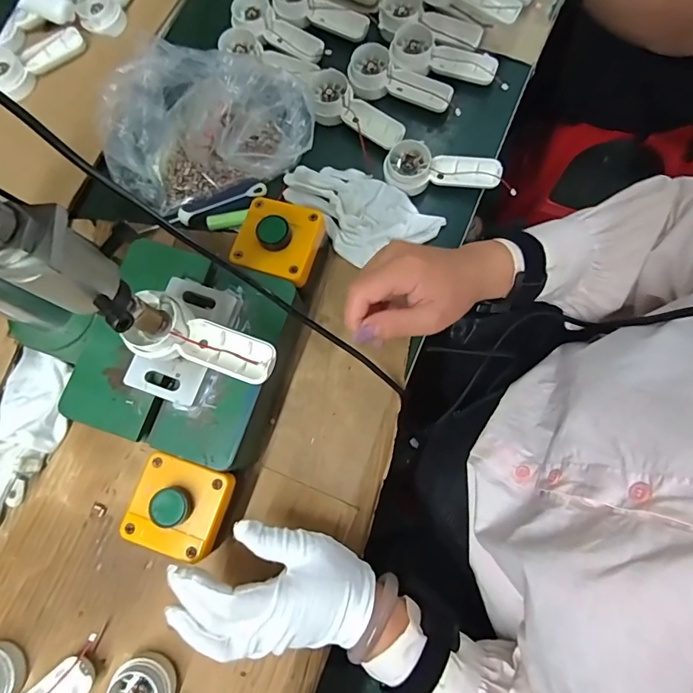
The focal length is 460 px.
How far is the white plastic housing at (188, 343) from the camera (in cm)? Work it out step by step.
Opposite edges: (133, 324), (270, 374)
Actual size ≈ 10.2 cm
Size in pixels = √((270 - 133)² + (374 - 324)²) = 146 px
Distance = focal length · actual size / size in pixels = 460 · 10.2 / 146 = 32.1 cm
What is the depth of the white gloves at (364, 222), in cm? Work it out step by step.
Opposite edges: (297, 166), (420, 244)
Actual size ≈ 14.1 cm
Size in pixels = √((420 - 297)² + (244 - 166)²) = 146 px
Distance = focal length · actual size / size in pixels = 460 · 14.1 / 146 = 44.4 cm
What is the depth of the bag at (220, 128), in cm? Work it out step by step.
Opposite edges: (99, 126), (314, 126)
Actual size ≈ 20.8 cm
Size in pixels = 314 - 99 = 215 px
Distance = focal length · actual size / size in pixels = 460 · 20.8 / 215 = 44.5 cm
